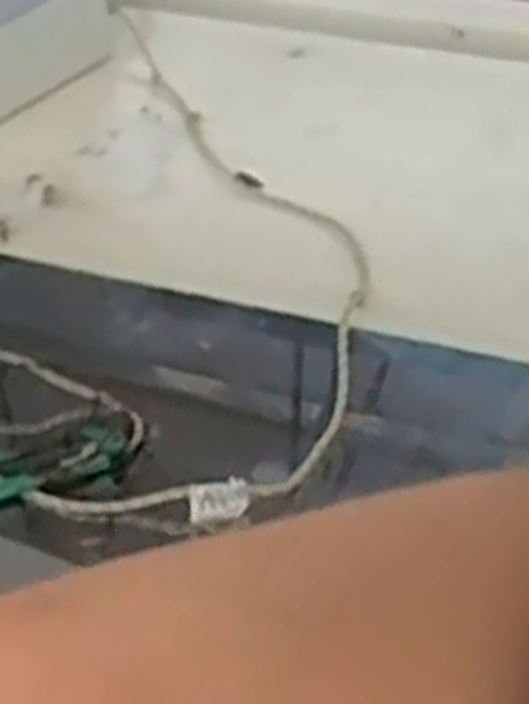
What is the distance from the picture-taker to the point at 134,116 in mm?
645

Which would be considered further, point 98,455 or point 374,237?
point 374,237

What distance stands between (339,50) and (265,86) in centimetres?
6.2

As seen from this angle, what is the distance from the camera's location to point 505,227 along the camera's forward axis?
0.590 meters

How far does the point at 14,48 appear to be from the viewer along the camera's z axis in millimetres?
656

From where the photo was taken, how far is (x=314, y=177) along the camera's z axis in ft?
2.038

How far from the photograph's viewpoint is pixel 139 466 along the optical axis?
468 mm

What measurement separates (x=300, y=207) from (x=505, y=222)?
3.98 inches

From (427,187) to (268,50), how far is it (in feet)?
0.514

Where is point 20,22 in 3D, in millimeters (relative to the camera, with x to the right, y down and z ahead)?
(-136, -184, 659)

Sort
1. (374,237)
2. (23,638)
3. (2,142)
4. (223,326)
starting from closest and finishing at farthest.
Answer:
1. (23,638)
2. (223,326)
3. (374,237)
4. (2,142)

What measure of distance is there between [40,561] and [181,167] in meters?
0.258

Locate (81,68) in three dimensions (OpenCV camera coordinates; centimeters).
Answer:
(-10.5, -16.3, 68.2)

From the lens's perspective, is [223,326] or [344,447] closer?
[344,447]

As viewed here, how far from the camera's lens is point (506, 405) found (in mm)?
469

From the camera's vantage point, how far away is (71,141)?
65.2 centimetres

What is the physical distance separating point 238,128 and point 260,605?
1.642 ft

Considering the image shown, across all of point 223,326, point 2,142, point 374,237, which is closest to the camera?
point 223,326

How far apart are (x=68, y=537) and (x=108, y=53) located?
1.123ft

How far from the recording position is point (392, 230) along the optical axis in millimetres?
587

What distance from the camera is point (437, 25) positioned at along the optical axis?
72.2 cm

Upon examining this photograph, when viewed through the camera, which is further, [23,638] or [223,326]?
[223,326]

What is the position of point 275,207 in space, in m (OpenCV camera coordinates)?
(0.005, -0.074, 0.610)
